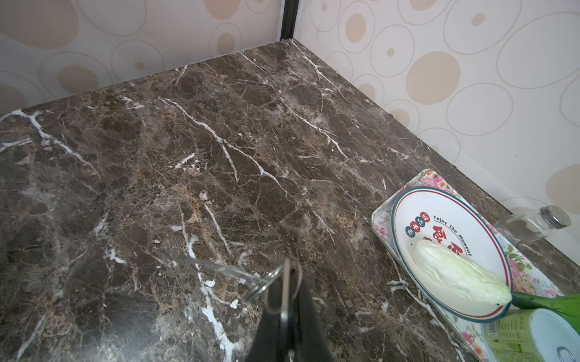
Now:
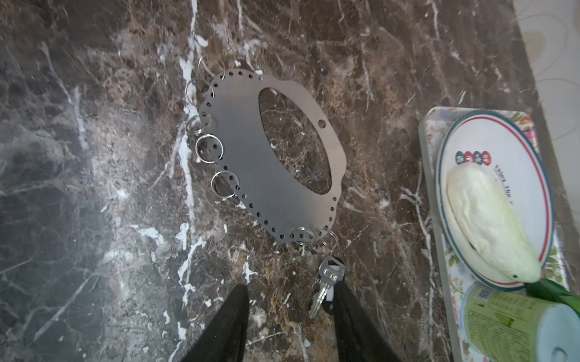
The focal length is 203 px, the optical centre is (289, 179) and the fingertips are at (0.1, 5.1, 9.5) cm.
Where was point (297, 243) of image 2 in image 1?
out of view
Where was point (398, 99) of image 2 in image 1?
[348, 218]
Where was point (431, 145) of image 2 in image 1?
[387, 235]
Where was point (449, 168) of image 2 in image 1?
[407, 244]
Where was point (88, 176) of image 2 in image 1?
out of view
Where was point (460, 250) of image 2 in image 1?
[452, 308]
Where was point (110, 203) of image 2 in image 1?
out of view
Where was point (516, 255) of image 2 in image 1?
[486, 292]
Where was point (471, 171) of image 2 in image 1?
[421, 250]
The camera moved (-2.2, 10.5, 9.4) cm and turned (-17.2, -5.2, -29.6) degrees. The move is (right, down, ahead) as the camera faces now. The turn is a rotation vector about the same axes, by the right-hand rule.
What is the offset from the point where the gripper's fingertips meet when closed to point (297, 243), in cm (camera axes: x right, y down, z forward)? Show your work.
Match in image 1: out of view, so can't triangulate
Depth by eye ≈ 19.2 cm
Right of the camera ≈ 0.8 cm
Down from the camera ≈ 5.7 cm
Offset = (right, down, depth) - fingertips = (0.8, 5.7, 19.2) - (0.1, 5.1, 9.5) = (0.7, 0.6, 9.7) cm
Would the fingertips close on that exact spot? no
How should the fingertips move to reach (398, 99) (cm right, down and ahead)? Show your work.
Match in image 1: (348, 218)
Lens distortion: small, but non-square pixels can throw off triangulation
Depth by eye ≈ 24.9 cm
Right of the camera ≈ 13.4 cm
Down from the camera ≈ -9.3 cm
Offset = (right, down, depth) - fingertips = (13.4, -9.3, 24.9) - (0.1, 5.1, 9.5) = (13.3, -14.4, 15.4) cm
Would the fingertips close on that exact spot? no
